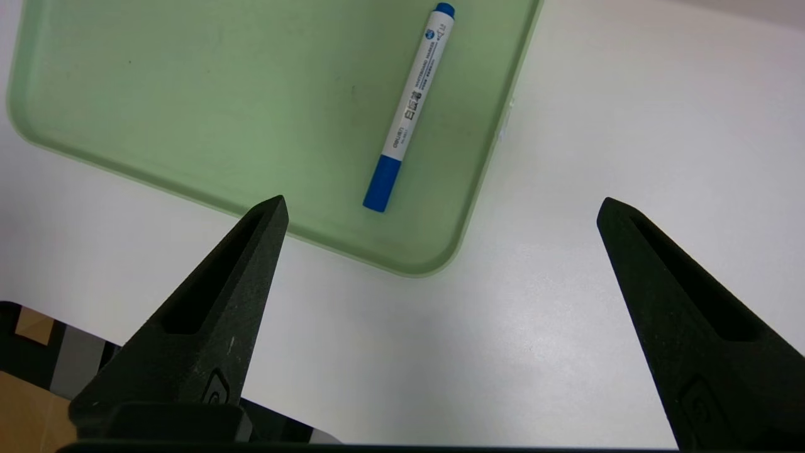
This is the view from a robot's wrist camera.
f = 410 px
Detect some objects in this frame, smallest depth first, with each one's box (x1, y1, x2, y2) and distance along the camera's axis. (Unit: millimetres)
- blue and white marker: [363, 3, 455, 213], 267 mm
- green tray: [8, 0, 538, 276], 309 mm

